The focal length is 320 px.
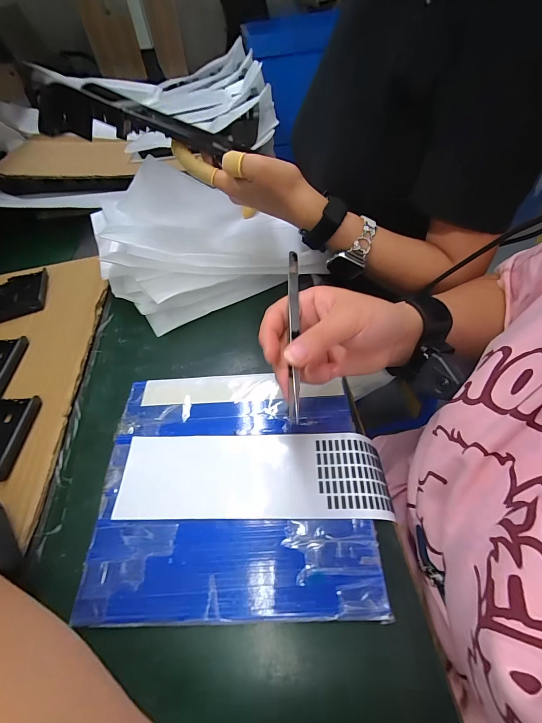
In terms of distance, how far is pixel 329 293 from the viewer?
0.800 ft

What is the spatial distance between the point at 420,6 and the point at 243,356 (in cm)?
35.5

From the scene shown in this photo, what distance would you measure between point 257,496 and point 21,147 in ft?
2.42

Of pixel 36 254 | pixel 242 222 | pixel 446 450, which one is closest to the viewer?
pixel 446 450

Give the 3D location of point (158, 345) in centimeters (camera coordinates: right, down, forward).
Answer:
(-12.7, -1.8, 36.2)

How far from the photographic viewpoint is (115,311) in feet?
1.31

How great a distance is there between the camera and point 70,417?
0.31 m

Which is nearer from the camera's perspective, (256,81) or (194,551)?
(194,551)

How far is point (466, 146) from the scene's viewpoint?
0.34 meters

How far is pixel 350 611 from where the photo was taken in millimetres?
202

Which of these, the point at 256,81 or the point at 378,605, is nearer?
the point at 378,605

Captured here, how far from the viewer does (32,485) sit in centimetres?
26.1

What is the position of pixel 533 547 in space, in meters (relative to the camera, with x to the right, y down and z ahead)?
(0.109, 0.077, 0.133)

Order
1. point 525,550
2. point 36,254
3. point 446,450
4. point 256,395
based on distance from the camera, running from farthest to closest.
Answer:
point 36,254 > point 256,395 > point 446,450 > point 525,550

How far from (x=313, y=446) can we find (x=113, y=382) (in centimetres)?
21.3

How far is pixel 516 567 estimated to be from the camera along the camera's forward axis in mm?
134

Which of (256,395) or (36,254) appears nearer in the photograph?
(256,395)

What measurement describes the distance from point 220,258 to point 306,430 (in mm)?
212

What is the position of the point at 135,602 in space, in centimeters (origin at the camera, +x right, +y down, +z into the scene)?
(-8.9, 15.9, 21.1)

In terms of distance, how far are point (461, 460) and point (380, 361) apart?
0.09 metres

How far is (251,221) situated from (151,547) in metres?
0.41

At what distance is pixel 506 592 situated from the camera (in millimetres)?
133

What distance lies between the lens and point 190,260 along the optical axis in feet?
1.16
